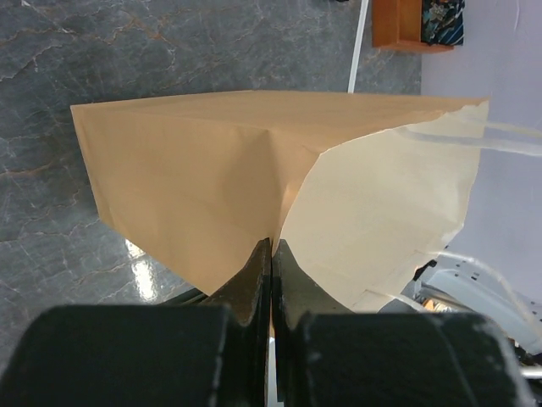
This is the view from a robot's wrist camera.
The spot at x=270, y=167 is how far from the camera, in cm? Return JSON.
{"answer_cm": 13.3}
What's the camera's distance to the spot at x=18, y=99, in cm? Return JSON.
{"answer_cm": 27.9}
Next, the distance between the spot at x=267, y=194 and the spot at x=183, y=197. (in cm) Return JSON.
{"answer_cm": 7.7}
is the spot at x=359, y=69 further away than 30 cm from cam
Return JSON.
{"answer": true}
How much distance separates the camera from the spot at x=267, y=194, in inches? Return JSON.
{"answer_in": 5.4}
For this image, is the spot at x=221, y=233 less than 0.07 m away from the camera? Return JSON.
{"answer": false}
